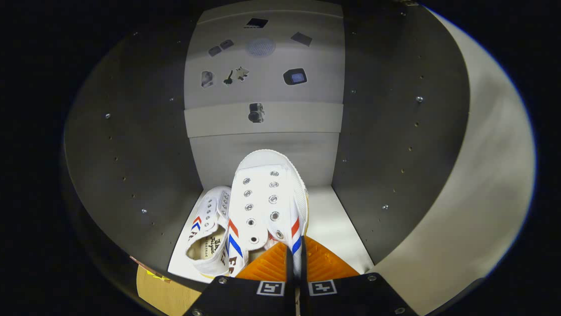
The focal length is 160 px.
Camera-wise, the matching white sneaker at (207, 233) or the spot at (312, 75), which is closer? The matching white sneaker at (207, 233), I think.
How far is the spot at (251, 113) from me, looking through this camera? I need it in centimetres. About 30.7 cm.
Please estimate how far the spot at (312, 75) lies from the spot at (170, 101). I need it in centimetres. They're about 27.2 cm apart.
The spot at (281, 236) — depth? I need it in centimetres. Estimated at 12.1 cm.
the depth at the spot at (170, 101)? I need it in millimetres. Estimated at 237 mm.
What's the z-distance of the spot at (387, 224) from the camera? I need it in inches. The camera is 6.4 in from the spot at (387, 224).
